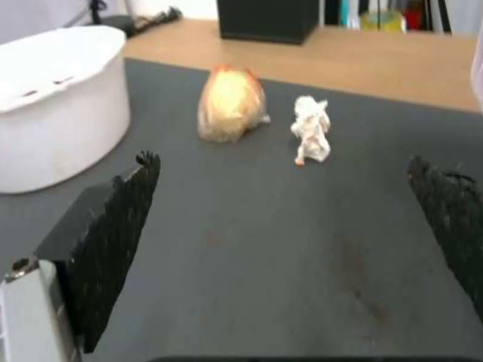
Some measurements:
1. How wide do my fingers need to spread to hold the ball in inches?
3.4 inches.
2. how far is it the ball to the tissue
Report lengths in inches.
4.1 inches.
